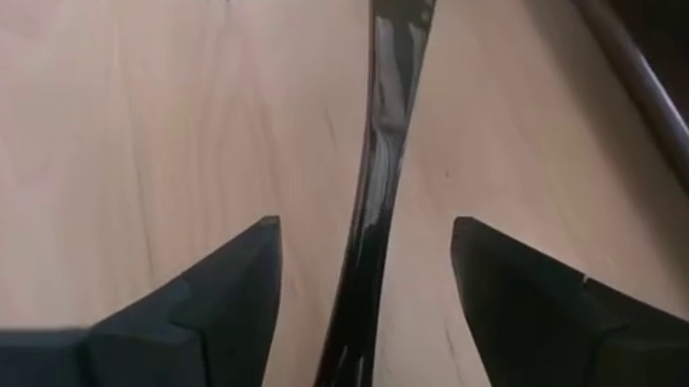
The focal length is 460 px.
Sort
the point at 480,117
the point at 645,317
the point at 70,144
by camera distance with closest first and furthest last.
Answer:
the point at 645,317 < the point at 70,144 < the point at 480,117

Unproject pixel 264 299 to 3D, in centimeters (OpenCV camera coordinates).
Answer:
(-1.5, 2.0, 8.9)

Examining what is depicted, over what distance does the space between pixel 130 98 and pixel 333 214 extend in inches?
3.09

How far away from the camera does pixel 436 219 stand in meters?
0.156

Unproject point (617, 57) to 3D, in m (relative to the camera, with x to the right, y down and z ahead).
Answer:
(0.119, -0.060, 0.202)

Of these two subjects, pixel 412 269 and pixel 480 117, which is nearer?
pixel 412 269

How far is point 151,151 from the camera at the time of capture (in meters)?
0.145

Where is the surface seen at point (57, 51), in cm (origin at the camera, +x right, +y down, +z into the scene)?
(-9.9, -4.9, 15.2)

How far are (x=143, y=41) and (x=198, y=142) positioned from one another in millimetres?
46

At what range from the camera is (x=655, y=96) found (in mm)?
194

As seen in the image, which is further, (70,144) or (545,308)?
(70,144)

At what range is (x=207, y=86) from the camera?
15.9 centimetres

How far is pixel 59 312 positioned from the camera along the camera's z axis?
11.9cm

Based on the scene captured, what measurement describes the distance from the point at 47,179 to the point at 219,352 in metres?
0.103

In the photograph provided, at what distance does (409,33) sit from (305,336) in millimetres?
124

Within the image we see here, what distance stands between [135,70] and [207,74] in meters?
0.024

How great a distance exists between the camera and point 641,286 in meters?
0.162

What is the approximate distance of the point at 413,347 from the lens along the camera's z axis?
0.137 m

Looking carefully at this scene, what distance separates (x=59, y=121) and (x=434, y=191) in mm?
125

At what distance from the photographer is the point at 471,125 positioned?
175mm

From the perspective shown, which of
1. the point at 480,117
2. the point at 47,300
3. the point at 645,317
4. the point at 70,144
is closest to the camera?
the point at 645,317

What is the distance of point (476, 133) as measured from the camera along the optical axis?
17.4cm

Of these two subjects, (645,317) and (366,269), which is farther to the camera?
(366,269)
